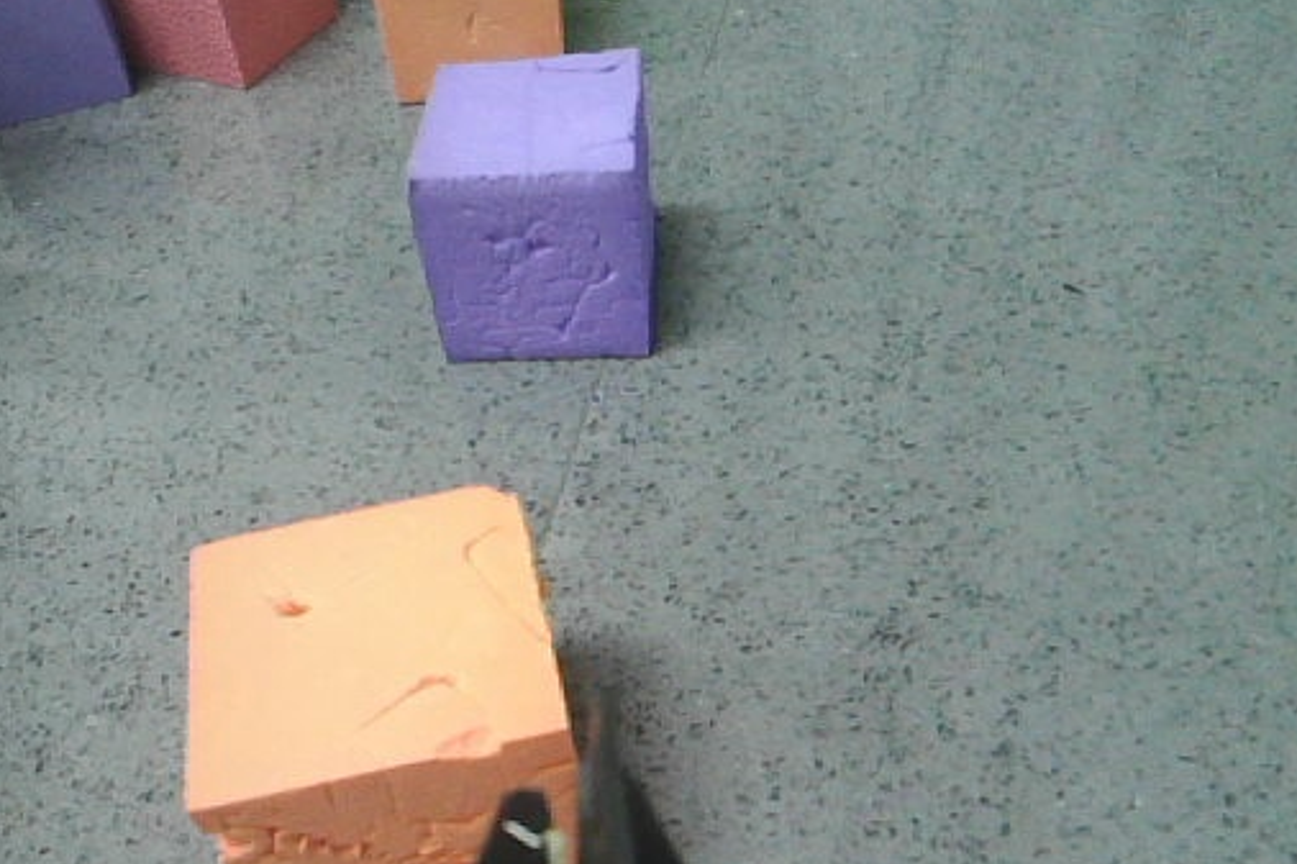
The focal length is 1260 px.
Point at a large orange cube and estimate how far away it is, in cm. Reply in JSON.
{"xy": [372, 670], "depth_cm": 21.6}
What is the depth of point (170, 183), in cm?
44.5
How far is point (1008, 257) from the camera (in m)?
0.364
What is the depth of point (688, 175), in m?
0.412
